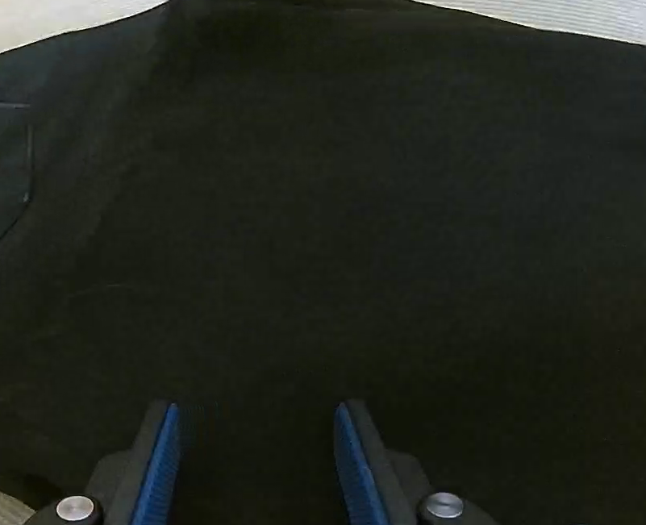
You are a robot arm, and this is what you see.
- Tell me the distance between the camera and the point at (247, 318). In inches, please. A rough figure will do.
- 6 inches.
- Give me the range from the camera to the point at (328, 227). In inches, please. A rough figure will do.
- 6 inches.
- dist the point at (386, 221) to the point at (402, 87)? In inches, please. A rough figure will do.
- 2 inches.
- Is the point at (437, 387) set back farther from the camera than the point at (402, 87)? (yes/no)
- No.
